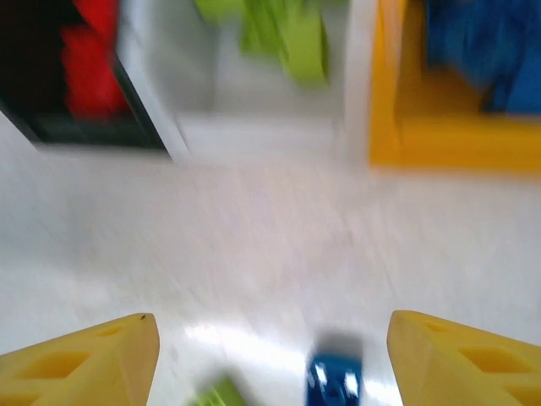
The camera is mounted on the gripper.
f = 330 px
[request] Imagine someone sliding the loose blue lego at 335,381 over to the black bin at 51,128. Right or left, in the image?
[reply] left
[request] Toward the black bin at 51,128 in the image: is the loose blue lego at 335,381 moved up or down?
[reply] up
